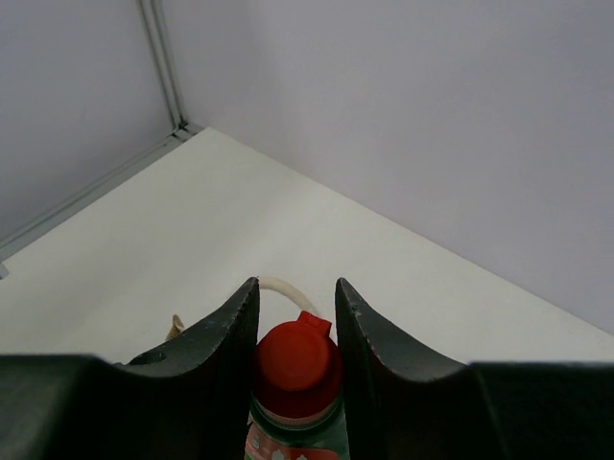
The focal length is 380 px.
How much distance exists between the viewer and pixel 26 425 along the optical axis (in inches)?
1.21

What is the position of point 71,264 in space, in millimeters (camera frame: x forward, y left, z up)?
(584, 369, -50)

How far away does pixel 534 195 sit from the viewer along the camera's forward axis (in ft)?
1.588

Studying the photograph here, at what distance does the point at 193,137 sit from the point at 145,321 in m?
0.422

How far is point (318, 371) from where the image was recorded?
0.364ft

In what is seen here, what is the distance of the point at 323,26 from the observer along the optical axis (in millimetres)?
507

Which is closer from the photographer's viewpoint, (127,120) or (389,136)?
(389,136)

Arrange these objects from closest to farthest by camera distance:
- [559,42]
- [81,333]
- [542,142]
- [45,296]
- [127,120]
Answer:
[559,42], [542,142], [81,333], [45,296], [127,120]

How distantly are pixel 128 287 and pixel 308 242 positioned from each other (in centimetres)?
28.8

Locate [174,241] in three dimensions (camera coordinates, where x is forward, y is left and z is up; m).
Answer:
(0.620, 0.219, -0.013)

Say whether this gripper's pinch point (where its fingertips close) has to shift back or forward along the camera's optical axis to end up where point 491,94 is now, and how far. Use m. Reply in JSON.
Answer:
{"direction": "forward", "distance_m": 0.287}

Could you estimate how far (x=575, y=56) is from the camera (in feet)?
1.208

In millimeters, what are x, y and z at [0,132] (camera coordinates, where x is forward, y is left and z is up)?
(586, 483, 159)

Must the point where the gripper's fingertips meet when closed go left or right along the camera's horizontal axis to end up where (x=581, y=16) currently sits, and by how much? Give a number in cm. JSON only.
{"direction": "right", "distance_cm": 26.0}

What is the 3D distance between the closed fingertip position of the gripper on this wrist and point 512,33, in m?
0.395

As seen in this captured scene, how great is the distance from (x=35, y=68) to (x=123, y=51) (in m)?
0.154

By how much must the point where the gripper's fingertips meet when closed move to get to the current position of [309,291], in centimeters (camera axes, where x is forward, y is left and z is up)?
(42.3, -0.7, -6.9)

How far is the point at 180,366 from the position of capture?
67mm

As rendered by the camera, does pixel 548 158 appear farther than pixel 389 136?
No

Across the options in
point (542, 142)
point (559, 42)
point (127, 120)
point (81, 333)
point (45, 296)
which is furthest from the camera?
point (127, 120)

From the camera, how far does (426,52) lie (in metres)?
0.450

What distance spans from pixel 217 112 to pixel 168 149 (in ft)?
0.454

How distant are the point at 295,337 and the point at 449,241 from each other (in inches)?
21.88

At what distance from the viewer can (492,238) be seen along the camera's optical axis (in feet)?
1.853

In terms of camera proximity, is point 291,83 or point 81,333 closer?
point 81,333

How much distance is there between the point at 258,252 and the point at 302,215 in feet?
0.362

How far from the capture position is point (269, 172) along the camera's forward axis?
73.3 cm
